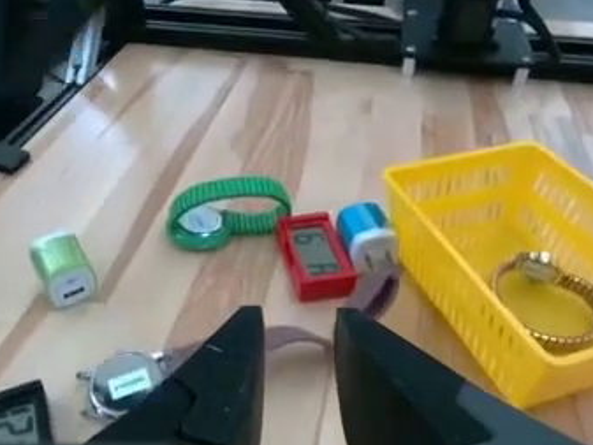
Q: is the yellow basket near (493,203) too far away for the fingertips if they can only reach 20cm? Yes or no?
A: yes
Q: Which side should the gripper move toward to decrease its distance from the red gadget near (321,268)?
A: right
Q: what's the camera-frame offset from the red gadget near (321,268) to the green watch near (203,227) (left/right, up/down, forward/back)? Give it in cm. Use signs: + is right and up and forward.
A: (-7.2, +2.4, +3.1)
